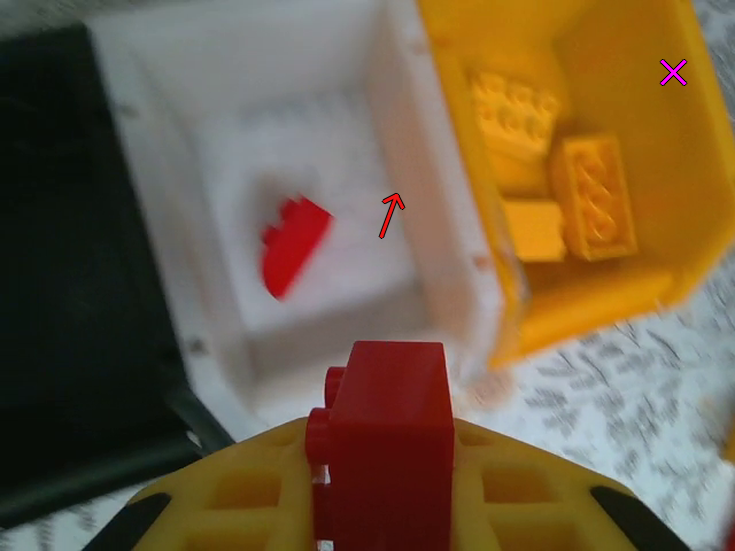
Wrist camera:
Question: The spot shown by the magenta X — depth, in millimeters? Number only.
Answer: 200

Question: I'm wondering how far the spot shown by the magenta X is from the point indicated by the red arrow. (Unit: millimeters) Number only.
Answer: 140

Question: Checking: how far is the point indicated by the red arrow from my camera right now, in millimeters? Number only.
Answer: 247

